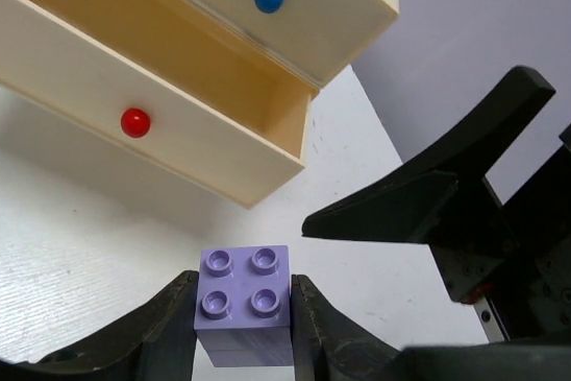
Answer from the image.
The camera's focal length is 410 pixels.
<question>What is the depth value of the lavender lego seen at (243, 300)? Reply in plain English.</question>
<answer>13.5 cm.</answer>
<question>What width must the gripper clear to close on the red knob seen at (134, 122)? Reply in plain English.</question>
<answer>1.8 cm or so.</answer>
<question>Now find how far the lavender lego seen at (243, 300) is from the red knob seen at (134, 122). Reply in plain English.</question>
<answer>That's roughly 17.8 cm.</answer>
